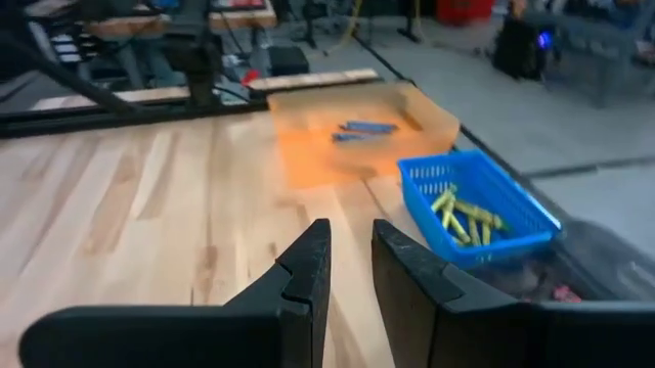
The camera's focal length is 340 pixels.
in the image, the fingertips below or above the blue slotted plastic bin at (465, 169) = below
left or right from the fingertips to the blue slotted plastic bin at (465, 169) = right
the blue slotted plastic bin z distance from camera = 42.2 cm
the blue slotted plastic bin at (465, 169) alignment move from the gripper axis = right 16.5 cm, down 7.7 cm
